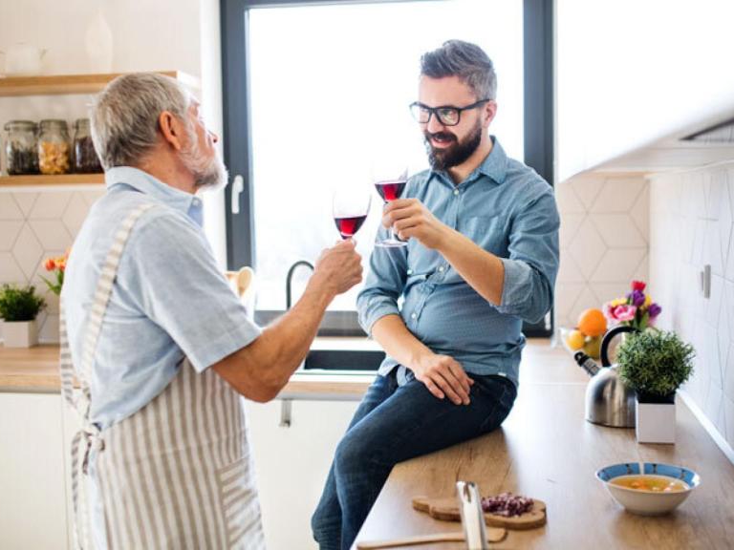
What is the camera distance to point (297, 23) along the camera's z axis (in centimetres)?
345

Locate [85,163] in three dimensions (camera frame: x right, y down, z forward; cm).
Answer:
(-94, -37, 320)

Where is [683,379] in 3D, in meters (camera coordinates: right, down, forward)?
(0.62, 0.21, 1.85)

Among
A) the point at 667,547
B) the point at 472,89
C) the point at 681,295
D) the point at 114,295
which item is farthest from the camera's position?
the point at 681,295

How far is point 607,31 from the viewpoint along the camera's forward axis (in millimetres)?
1594

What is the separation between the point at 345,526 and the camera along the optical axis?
68.7 inches

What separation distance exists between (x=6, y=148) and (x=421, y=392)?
212cm

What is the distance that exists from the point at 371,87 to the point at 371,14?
0.84ft

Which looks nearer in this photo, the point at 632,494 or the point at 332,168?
the point at 632,494

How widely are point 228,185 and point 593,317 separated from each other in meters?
1.45

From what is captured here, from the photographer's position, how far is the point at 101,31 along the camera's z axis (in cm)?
322

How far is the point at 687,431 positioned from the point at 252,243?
194 centimetres

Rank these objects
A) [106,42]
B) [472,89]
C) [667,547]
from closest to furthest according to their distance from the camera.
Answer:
1. [667,547]
2. [472,89]
3. [106,42]

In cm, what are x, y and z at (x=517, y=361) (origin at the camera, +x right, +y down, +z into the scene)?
(32, 18, 198)

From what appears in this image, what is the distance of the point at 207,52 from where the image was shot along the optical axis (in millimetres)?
3340

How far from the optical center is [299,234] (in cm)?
348

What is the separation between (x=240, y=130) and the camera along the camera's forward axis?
3.48 meters

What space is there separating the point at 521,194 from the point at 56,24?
213 centimetres

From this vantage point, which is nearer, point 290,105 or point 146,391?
point 146,391

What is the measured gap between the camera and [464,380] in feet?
6.05

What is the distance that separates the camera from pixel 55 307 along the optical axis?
11.3 feet

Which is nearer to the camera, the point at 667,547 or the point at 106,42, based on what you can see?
the point at 667,547

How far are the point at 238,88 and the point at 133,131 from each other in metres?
1.90
